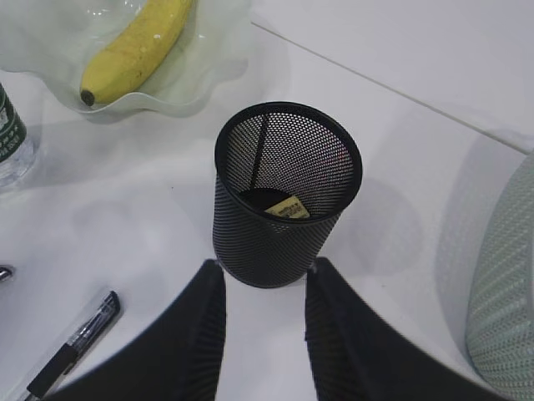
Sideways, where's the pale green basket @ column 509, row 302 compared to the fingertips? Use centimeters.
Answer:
13.8 cm to the right
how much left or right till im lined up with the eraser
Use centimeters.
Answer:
2.2 cm to the right
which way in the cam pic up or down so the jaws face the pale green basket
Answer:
down
